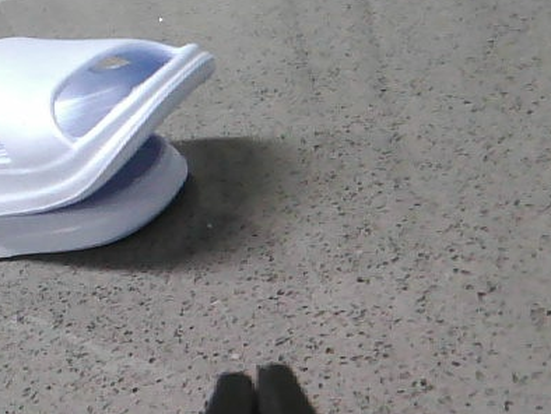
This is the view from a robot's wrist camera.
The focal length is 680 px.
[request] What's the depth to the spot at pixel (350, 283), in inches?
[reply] Its depth is about 10.2 inches.
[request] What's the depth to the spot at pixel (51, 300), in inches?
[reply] Its depth is about 12.3 inches.
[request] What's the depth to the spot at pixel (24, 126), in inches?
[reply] Its depth is about 10.4 inches.
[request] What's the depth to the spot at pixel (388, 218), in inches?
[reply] Its depth is about 11.1 inches.
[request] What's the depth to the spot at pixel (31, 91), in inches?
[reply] Its depth is about 10.6 inches.
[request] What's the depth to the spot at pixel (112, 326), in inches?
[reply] Its depth is about 11.2 inches.
